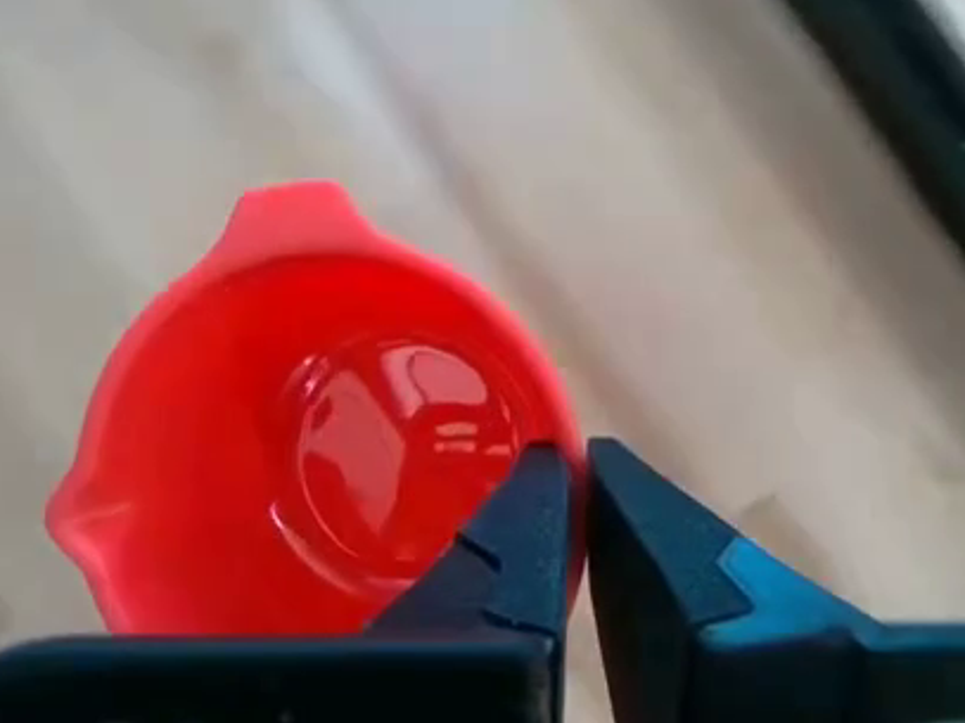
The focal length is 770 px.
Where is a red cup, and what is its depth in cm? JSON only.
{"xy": [330, 389], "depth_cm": 13.8}
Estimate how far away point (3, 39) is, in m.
0.224
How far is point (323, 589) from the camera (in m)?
0.132
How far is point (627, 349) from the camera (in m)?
0.202
